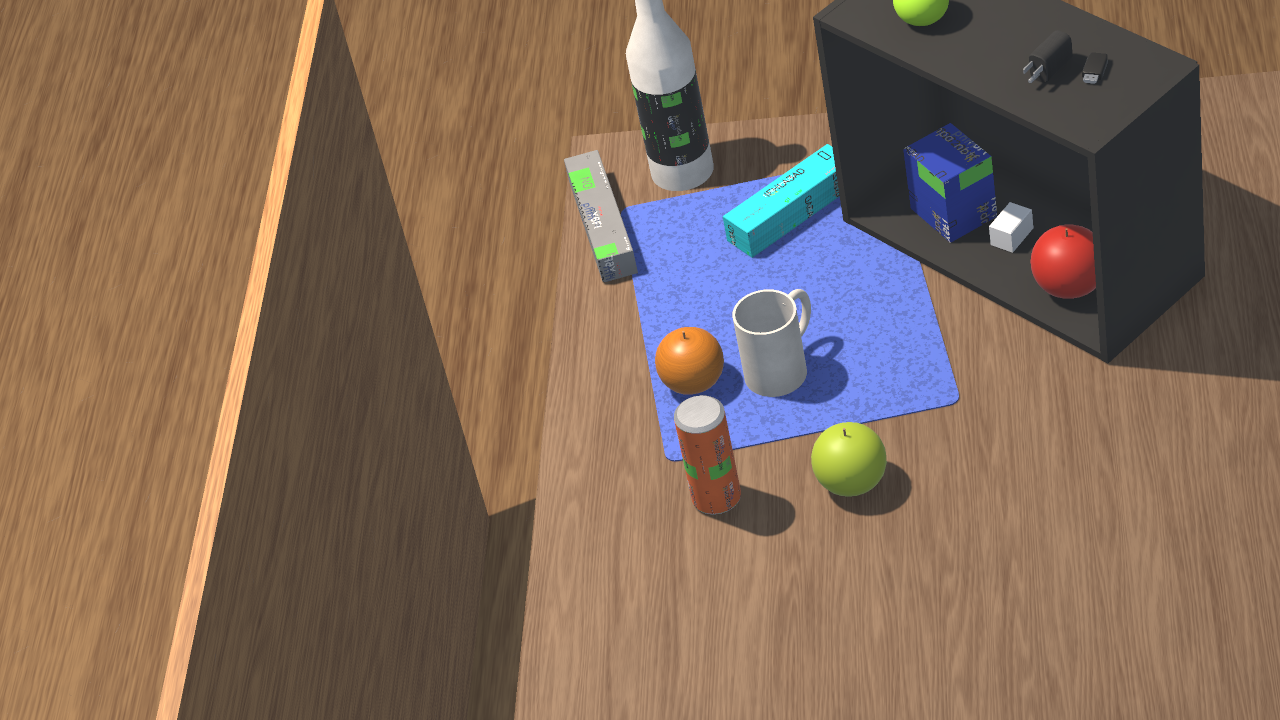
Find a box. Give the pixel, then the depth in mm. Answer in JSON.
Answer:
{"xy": [600, 216], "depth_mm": 3269}

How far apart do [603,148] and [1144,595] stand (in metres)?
0.963

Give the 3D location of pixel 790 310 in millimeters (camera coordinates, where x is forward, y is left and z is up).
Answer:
(3048, -164, 54)

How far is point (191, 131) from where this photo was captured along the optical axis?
4.711m

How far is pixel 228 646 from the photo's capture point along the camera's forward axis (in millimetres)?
2709

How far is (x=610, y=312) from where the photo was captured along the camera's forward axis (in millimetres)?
3209

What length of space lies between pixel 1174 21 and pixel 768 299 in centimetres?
168.1

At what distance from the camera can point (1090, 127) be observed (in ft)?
9.327

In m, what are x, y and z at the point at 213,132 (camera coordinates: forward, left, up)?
(4.699, 0.714, 0.381)

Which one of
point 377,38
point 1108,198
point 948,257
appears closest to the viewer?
point 1108,198

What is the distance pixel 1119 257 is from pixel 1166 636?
42.2 centimetres

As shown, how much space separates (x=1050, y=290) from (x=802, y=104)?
4.896 ft

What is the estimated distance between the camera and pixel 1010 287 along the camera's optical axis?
3116 mm

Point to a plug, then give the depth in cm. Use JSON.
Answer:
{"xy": [1094, 67], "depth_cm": 289.4}

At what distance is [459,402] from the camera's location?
13.614 ft

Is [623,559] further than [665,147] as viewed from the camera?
No

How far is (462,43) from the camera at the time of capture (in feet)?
15.620

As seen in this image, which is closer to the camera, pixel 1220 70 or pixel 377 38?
pixel 1220 70

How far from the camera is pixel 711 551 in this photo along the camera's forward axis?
292.8cm
